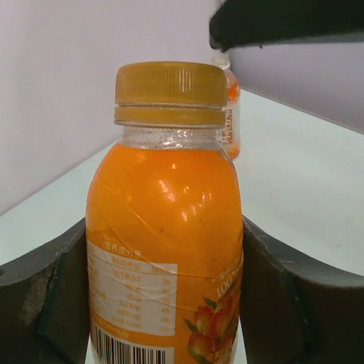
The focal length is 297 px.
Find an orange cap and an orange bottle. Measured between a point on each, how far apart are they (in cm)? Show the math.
Orange cap: at (170, 93), depth: about 9.5 cm
Orange bottle: at (165, 228), depth: about 9.2 cm
Offset across the image: about 4.3 cm
Depth offset = 9.5 - 9.2 = 0.3 cm
Total distance = sqrt(offset across the image^2 + depth offset^2) = sqrt(4.3^2 + 0.3^2) = 4.3 cm
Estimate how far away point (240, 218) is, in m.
0.110
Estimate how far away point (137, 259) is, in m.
0.094
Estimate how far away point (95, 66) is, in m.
0.643
